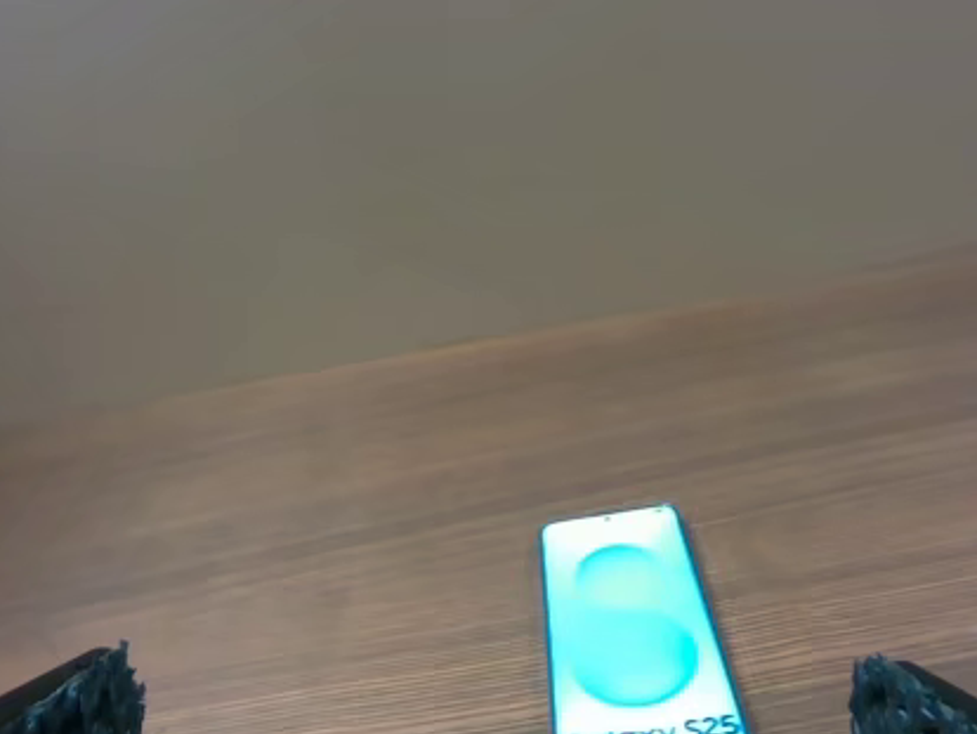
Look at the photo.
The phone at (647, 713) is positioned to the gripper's right.
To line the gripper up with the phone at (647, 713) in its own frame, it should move 5.1 centimeters to the right and 15.0 centimeters down.
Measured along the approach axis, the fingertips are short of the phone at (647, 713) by 13.7 centimeters.
